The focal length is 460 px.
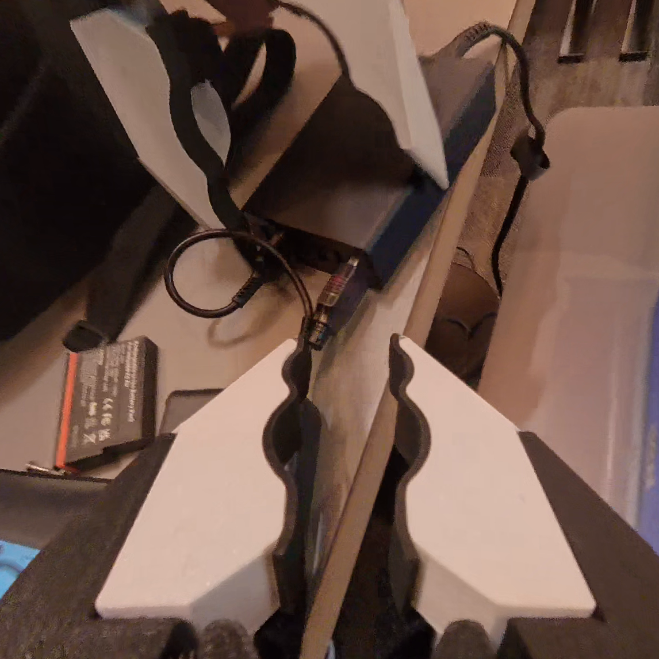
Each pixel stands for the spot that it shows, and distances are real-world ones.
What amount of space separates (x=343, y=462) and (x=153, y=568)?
103 mm

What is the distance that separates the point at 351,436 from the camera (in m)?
0.17

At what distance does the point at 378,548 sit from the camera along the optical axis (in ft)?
0.72

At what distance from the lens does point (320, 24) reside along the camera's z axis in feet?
0.49

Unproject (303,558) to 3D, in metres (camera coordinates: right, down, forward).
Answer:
(-0.008, 0.076, 0.144)

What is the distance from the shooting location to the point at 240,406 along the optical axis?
0.10 metres

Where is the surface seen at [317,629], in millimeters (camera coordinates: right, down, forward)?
(-4, 103, 146)

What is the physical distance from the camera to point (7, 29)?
0.29 meters

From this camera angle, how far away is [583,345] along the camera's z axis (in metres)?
0.35

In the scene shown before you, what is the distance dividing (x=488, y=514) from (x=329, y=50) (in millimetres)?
293

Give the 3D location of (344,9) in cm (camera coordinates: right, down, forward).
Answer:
(0.5, -9.0, 14.6)

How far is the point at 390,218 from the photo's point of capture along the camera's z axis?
6.77 inches

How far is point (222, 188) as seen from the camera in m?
0.20

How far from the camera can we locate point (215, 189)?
190mm

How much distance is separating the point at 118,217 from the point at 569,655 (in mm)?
268
